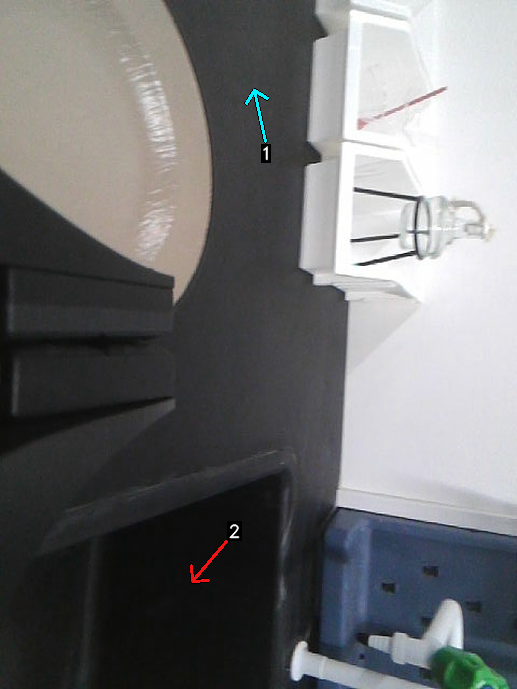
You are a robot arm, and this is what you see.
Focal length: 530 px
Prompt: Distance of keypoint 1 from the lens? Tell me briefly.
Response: That's 21.1 inches.

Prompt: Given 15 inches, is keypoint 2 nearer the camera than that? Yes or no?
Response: No

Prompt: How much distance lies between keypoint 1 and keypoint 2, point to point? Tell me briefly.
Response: It comes to 22.5 inches.

